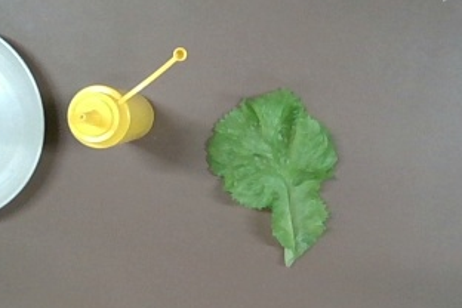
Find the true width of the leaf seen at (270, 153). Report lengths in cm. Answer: 14.2
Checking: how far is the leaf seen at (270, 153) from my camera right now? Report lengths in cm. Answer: 55.0
